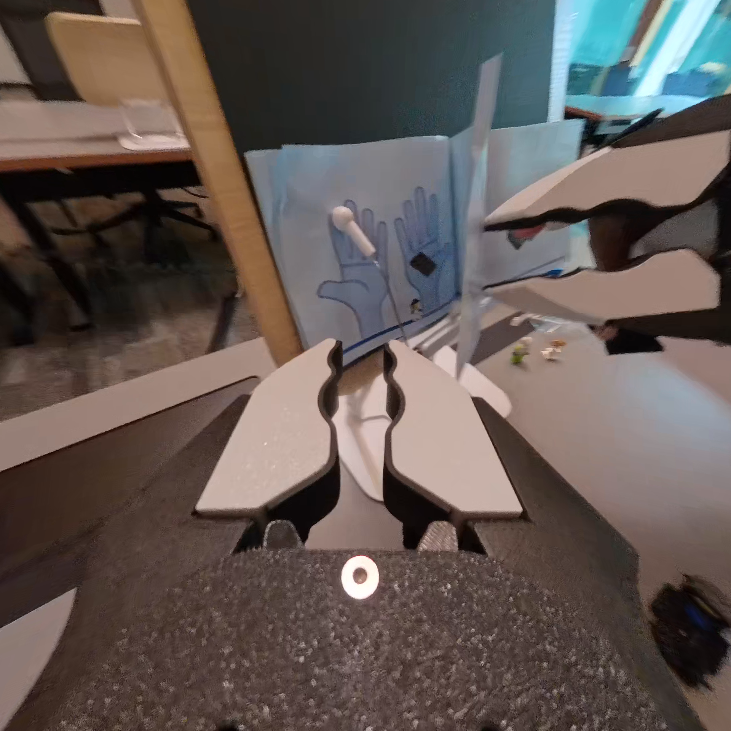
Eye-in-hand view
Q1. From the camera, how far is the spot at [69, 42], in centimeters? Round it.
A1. 90 cm.

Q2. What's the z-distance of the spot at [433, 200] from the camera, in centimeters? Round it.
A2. 18 cm.

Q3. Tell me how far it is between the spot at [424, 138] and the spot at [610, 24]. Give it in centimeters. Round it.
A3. 680 cm.

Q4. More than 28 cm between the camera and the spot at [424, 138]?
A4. No.

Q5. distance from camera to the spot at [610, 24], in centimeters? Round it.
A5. 412 cm.

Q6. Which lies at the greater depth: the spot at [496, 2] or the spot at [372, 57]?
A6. The spot at [496, 2].

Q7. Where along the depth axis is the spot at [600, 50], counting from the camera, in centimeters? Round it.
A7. 428 cm.

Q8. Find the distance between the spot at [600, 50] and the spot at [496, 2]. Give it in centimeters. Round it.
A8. 668 cm.

